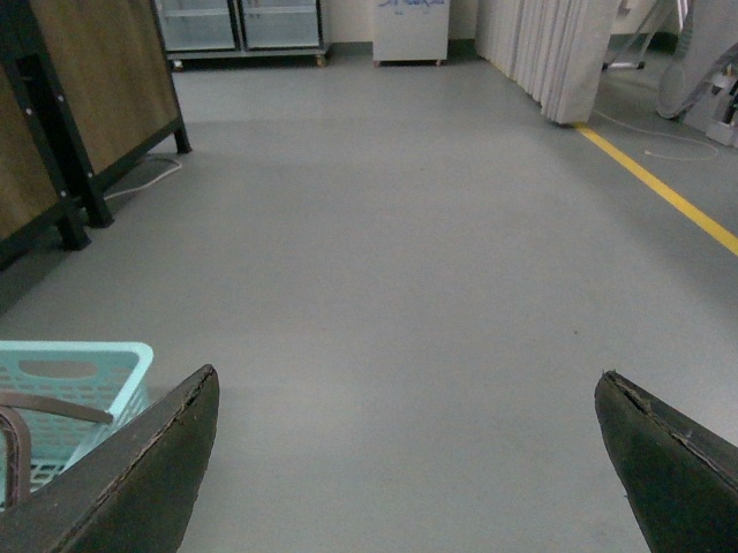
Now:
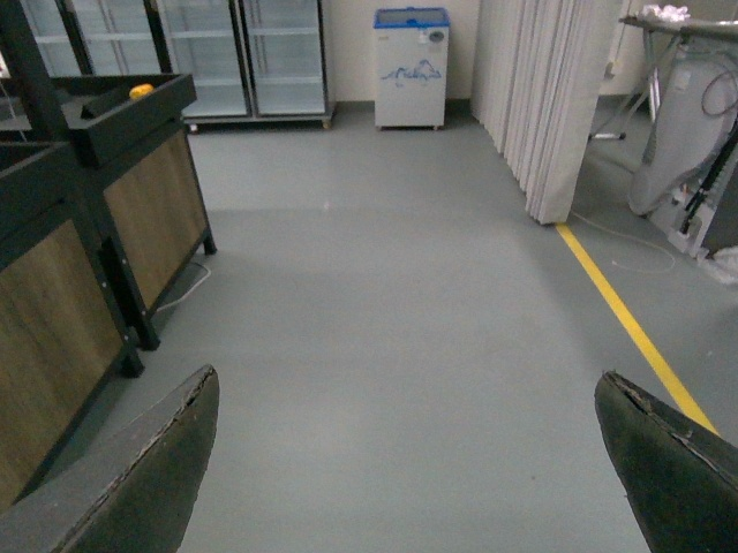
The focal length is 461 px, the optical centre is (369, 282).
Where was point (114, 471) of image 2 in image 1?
on the gripper
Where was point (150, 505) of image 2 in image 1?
on the gripper
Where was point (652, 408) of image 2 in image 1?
on the gripper
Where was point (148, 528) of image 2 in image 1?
on the gripper
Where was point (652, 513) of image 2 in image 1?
on the gripper
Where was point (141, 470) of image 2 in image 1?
on the gripper
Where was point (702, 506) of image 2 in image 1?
on the gripper
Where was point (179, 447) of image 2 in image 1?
on the gripper
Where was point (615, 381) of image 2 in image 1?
on the gripper
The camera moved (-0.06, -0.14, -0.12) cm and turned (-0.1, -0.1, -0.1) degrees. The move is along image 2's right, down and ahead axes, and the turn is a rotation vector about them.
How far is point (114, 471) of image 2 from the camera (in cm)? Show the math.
Same point in image 1: it moves with the camera, so can't triangulate
Depth ≈ 6.7 cm
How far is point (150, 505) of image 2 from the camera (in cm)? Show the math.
Same point in image 1: it moves with the camera, so can't triangulate
Depth ≈ 7.4 cm
